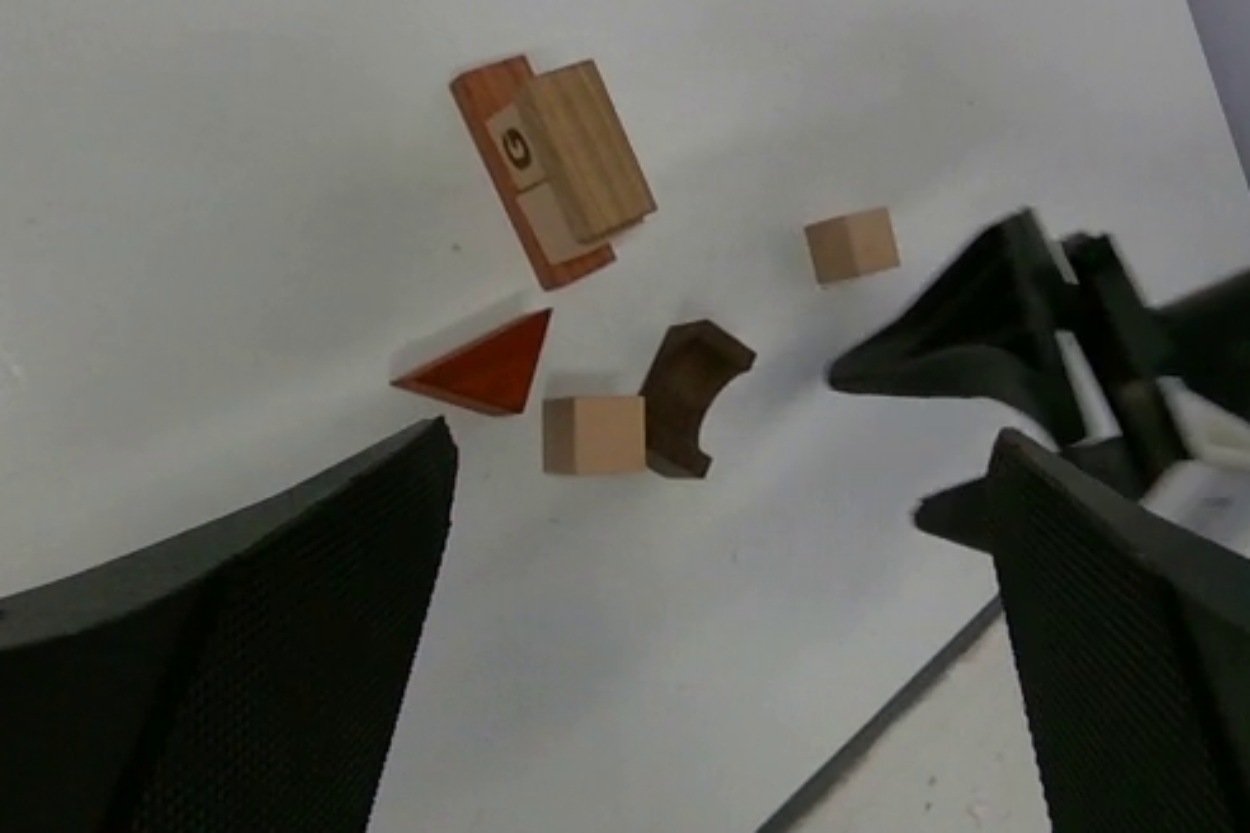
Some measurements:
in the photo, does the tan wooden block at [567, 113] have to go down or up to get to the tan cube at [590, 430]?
down
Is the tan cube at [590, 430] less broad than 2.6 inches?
yes
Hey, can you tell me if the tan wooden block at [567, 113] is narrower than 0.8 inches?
no
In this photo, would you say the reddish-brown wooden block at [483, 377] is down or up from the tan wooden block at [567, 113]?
down
